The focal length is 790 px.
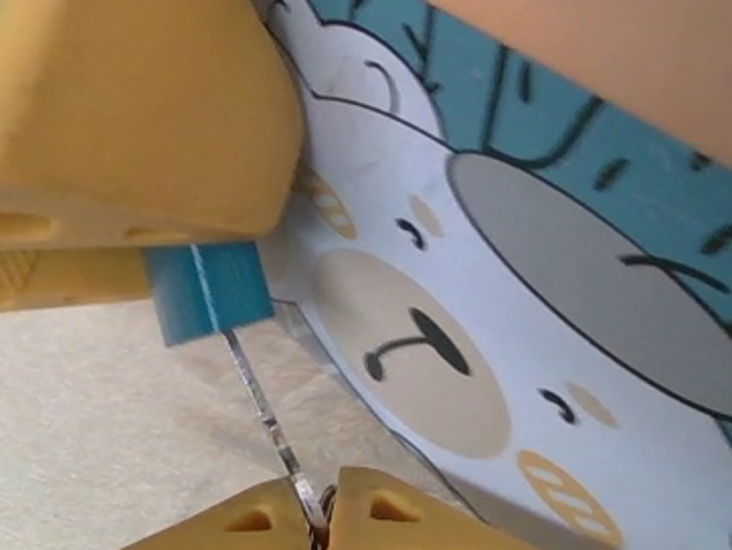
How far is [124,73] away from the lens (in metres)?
0.063

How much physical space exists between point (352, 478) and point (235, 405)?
0.237 ft

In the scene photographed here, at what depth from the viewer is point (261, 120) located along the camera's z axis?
0.084 meters

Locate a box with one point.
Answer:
(587, 255)

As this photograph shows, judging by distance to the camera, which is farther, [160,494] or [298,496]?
[160,494]

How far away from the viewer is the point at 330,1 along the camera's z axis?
0.248 feet

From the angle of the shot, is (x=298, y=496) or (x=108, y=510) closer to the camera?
(x=298, y=496)

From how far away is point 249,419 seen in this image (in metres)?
0.159

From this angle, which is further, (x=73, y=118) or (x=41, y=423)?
(x=41, y=423)

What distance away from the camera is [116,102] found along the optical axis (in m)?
0.063

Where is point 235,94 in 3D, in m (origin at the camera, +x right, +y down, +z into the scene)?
(-0.013, -0.018, 0.079)

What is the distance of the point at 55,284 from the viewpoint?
0.305 feet

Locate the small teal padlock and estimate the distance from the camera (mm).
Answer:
(207, 296), 88 mm

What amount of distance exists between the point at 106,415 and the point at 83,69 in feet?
0.386

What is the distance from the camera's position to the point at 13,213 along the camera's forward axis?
60 mm

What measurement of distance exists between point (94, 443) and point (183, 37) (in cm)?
11.4

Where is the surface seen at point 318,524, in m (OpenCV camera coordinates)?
(-0.005, 0.025, 0.081)

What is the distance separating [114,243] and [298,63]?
0.093ft

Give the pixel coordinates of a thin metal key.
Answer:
[259,401]

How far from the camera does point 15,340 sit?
0.174 metres
